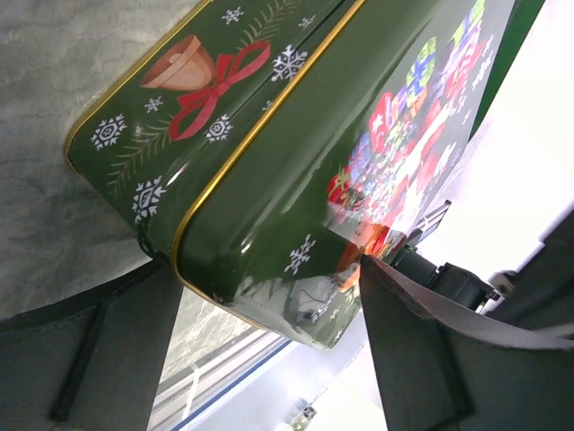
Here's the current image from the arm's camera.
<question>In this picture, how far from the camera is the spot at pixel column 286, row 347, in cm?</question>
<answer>39.4</answer>
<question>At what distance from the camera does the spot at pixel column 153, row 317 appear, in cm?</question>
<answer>11.6</answer>
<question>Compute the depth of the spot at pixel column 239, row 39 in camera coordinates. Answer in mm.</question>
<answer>100</answer>
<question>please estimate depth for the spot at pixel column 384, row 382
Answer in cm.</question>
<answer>11.1</answer>
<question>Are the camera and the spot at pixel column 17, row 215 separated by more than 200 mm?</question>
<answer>Nope</answer>
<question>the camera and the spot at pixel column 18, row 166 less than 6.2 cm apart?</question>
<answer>Nope</answer>
